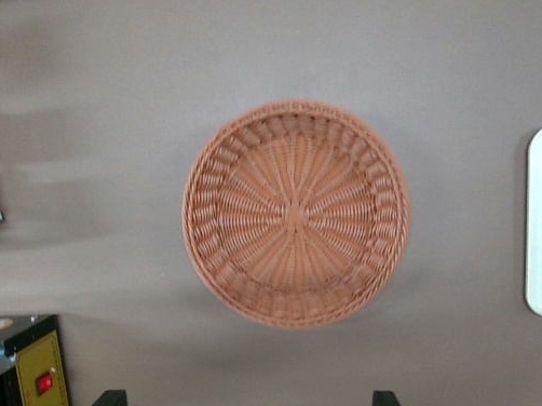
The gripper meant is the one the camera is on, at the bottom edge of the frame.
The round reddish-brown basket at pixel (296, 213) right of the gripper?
Yes.
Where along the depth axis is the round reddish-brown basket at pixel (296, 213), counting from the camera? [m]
0.578 m.
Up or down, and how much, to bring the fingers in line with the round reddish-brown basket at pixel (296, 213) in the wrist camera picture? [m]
Up: 0.052 m.
